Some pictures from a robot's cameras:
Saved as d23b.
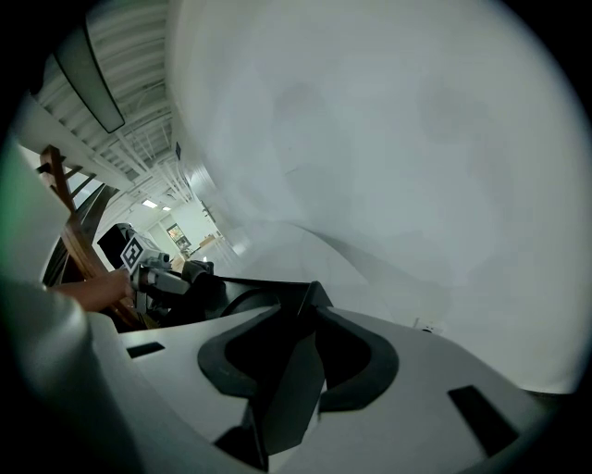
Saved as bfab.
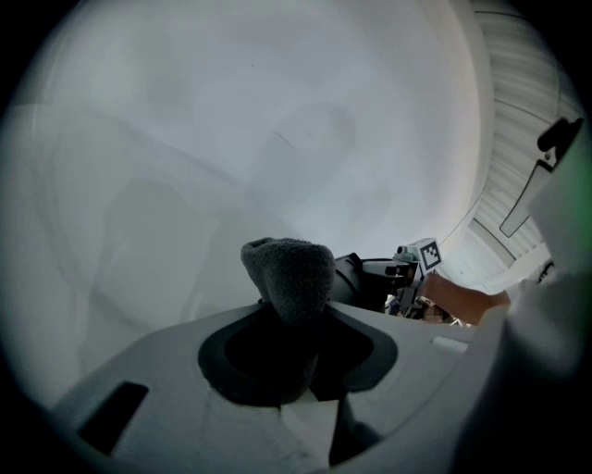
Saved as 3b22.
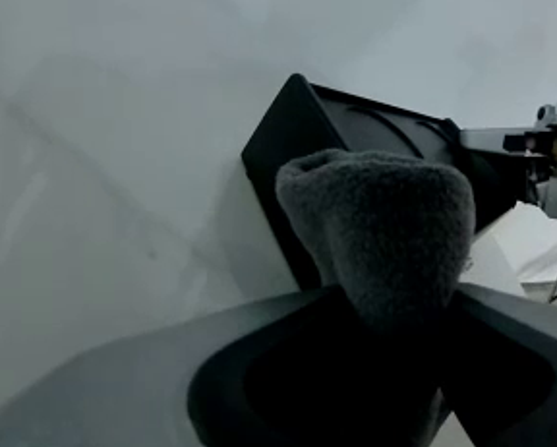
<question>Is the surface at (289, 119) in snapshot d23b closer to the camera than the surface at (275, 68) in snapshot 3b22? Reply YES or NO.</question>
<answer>YES</answer>
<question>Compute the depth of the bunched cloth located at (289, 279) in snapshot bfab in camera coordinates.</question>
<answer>0.076 meters</answer>
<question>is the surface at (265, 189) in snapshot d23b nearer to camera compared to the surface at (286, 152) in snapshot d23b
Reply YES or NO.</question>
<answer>NO</answer>
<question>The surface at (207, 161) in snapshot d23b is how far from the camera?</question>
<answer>0.821 meters</answer>
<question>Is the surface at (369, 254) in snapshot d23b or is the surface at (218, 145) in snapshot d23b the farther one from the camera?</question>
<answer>The surface at (218, 145) in snapshot d23b</answer>
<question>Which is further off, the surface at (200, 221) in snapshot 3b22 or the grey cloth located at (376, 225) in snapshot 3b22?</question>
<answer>The surface at (200, 221) in snapshot 3b22</answer>
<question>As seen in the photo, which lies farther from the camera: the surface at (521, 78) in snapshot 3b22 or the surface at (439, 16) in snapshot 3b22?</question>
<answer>The surface at (521, 78) in snapshot 3b22</answer>
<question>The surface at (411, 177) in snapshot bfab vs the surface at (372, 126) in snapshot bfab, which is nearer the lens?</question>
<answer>The surface at (372, 126) in snapshot bfab</answer>
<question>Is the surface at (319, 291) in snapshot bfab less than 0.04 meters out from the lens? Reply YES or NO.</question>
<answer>NO</answer>
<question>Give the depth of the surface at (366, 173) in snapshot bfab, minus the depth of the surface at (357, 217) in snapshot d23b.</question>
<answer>0.138 meters</answer>
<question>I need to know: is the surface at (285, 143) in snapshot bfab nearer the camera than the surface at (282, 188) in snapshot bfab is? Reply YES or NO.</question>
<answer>YES</answer>
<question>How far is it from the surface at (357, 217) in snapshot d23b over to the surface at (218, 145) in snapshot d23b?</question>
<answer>0.732 meters</answer>
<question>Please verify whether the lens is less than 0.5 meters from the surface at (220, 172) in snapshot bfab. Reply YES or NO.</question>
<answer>YES</answer>
